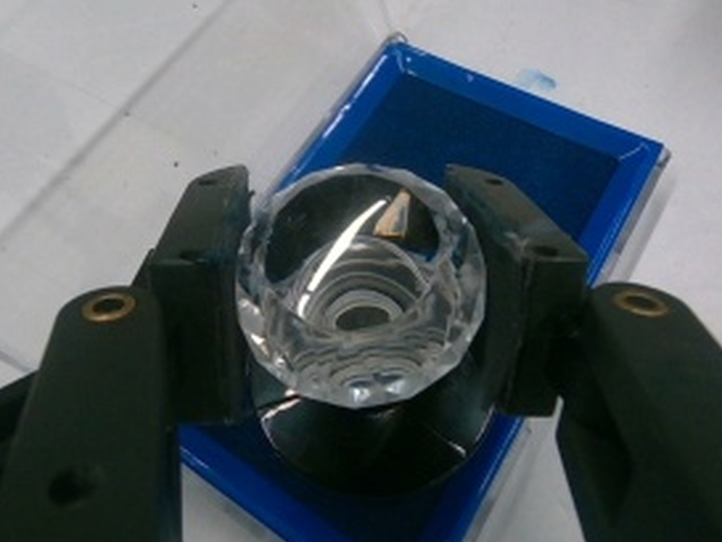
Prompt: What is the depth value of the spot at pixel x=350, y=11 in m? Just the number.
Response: 0.205

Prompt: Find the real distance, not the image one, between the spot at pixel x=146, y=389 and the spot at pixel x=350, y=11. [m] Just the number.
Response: 0.180

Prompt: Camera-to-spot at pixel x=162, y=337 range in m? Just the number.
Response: 0.071

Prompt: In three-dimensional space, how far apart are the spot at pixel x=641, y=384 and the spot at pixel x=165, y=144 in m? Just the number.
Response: 0.162

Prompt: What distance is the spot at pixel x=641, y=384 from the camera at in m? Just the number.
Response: 0.065

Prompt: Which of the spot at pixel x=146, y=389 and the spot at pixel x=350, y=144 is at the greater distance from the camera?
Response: spot at pixel x=350, y=144

